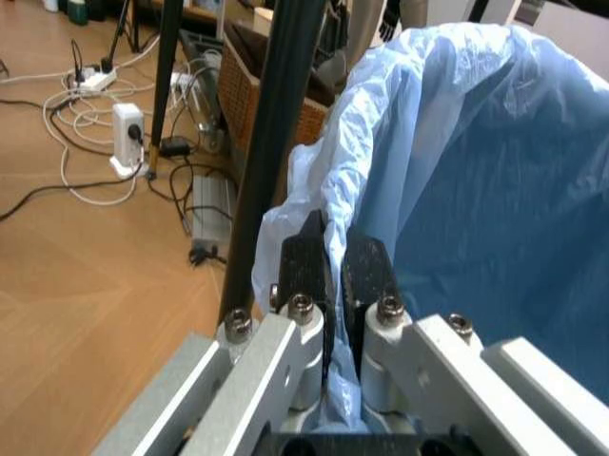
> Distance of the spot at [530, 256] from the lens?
~193 mm.
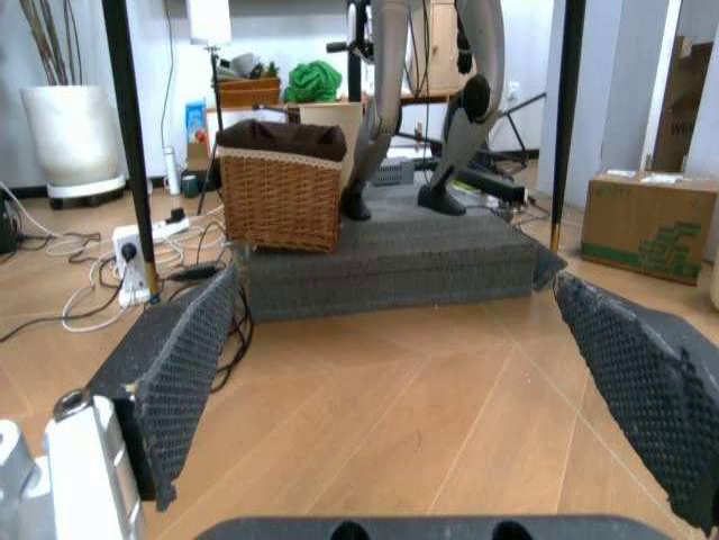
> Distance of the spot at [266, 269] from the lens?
~916 mm.
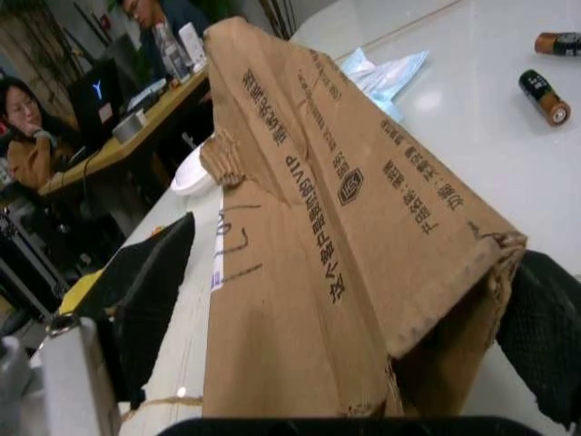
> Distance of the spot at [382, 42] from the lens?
~362 mm.
